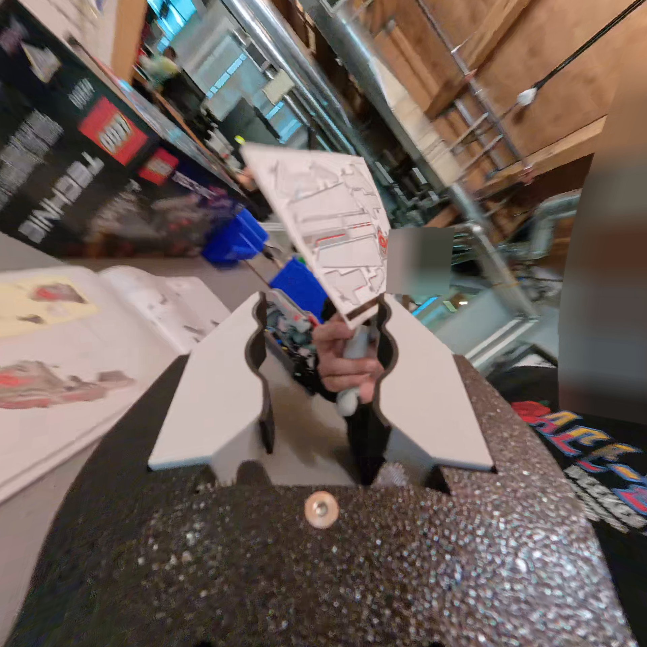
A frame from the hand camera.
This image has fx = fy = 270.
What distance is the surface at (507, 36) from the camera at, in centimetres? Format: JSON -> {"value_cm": 246.1}
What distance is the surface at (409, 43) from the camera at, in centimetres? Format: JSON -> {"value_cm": 337.4}
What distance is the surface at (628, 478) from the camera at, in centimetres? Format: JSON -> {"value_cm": 21.5}
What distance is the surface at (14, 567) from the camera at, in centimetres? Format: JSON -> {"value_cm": 10.9}
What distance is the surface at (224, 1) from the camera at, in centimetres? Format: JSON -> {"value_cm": 486.1}
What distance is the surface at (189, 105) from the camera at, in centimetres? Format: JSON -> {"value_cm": 311.2}
